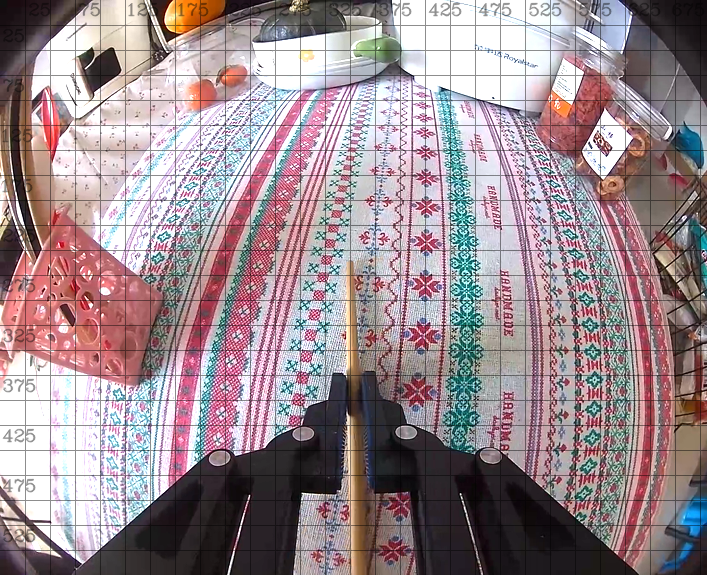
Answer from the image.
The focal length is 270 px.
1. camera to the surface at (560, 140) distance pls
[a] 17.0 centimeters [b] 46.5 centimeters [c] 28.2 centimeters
a
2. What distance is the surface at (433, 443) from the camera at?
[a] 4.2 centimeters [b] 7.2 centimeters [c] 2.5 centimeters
b
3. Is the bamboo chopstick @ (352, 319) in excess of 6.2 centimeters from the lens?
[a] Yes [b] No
a
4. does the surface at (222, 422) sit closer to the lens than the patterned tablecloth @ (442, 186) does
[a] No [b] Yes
b
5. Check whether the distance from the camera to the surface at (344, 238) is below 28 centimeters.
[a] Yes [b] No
a
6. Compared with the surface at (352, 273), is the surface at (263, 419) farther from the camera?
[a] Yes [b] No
b
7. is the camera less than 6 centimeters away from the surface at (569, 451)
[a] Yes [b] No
b
